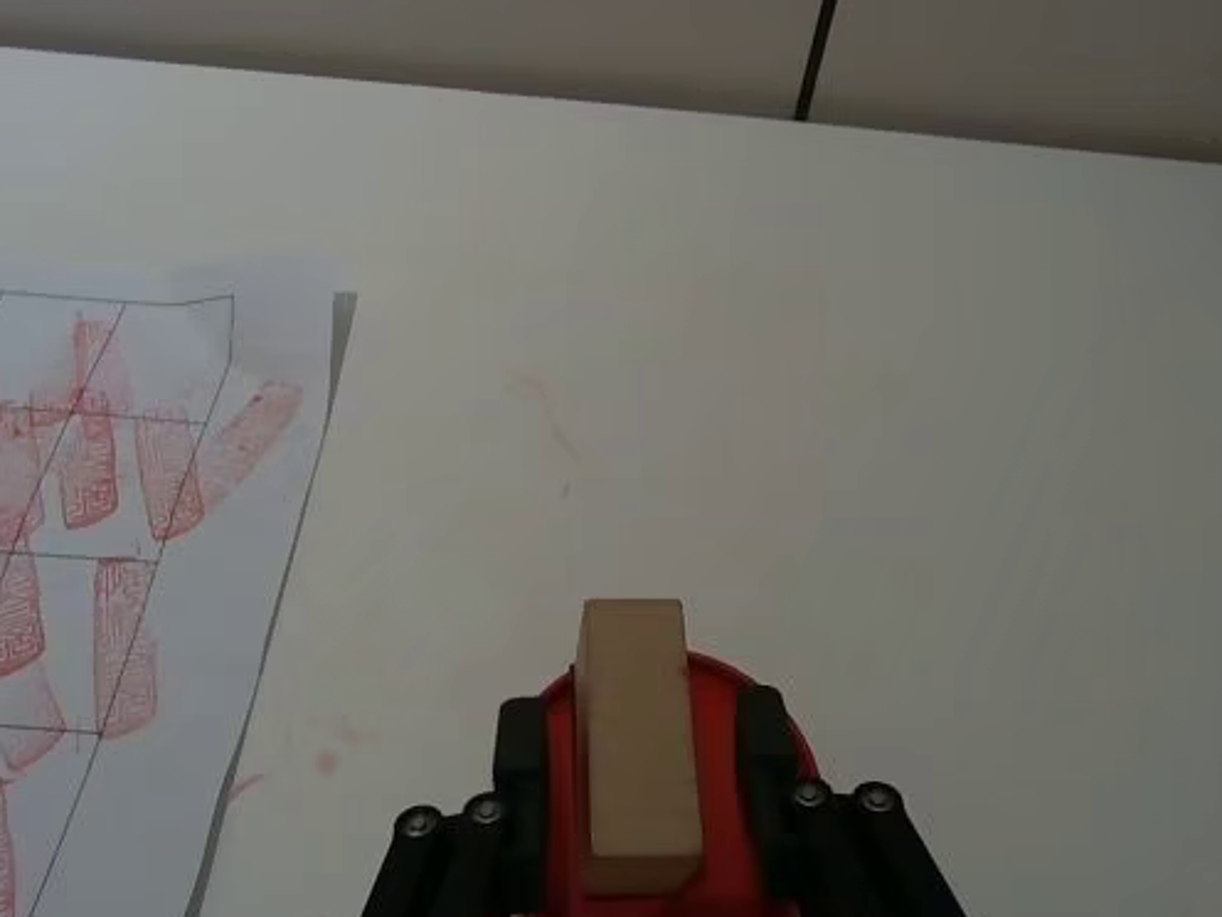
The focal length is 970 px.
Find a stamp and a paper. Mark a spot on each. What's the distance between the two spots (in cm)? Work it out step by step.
Stamp: at (121, 644), depth ≈ 22.2 cm
Paper: at (72, 472), depth ≈ 24.1 cm
Offset across the image ≈ 4.6 cm
Depth offset = 24.1 − 22.2 = 1.9 cm
Total distance = √(offset across the image² + depth offset²) = √(4.6² + 1.9²) = 5.0 cm
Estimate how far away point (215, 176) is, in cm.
29.0
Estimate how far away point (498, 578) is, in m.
0.238
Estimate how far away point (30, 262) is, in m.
0.270
